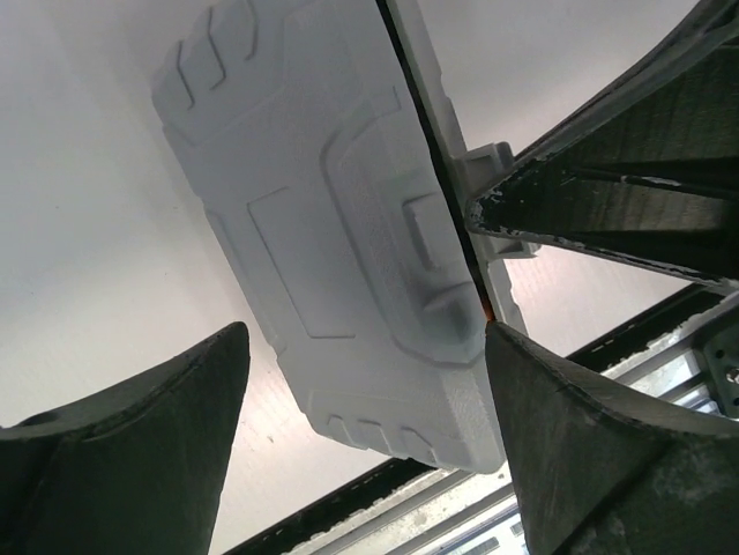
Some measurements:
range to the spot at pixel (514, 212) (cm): 14.0
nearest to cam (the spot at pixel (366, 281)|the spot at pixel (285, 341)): spot at pixel (366, 281)
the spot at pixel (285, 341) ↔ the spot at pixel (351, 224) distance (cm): 8.5
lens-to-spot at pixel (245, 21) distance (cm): 14.8
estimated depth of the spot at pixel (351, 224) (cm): 15.4
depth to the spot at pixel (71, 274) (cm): 23.9
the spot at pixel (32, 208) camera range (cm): 22.9
